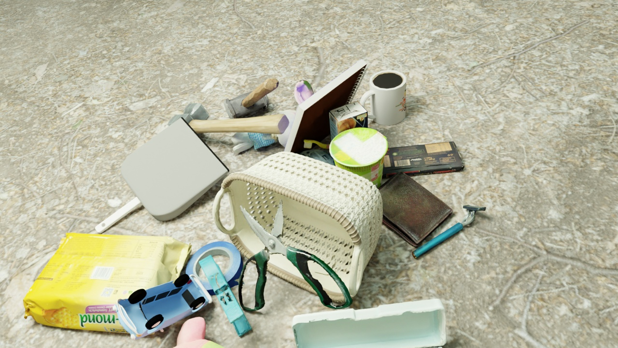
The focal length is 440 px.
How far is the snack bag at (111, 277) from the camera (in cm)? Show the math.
Edges: (25, 317), (190, 245)
True span ≈ 29.0 cm
Apparent span = sqrt((190 - 25)^2 + (317 - 245)^2) = 180 px
Distance = focal length * true span / apparent span = 440 * 29.0 / 180 = 70.9 cm
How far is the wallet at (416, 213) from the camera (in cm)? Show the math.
Edges: (379, 187), (435, 229)
True span ≈ 11.7 cm
Apparent span = sqrt((435 - 379)^2 + (229 - 187)^2) = 70 px
Distance = focal length * true span / apparent span = 440 * 11.7 / 70 = 73.5 cm
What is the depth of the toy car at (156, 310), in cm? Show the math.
Edges: (121, 324), (201, 282)
True span ≈ 12.7 cm
Apparent span = sqrt((201 - 121)^2 + (324 - 282)^2) = 90 px
Distance = focal length * true span / apparent span = 440 * 12.7 / 90 = 62.1 cm
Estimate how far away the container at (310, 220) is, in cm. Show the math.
Edges: (220, 185), (375, 248)
True span ≈ 25.5 cm
Apparent span = sqrt((375 - 220)^2 + (248 - 185)^2) = 167 px
Distance = focal length * true span / apparent span = 440 * 25.5 / 167 = 67.2 cm
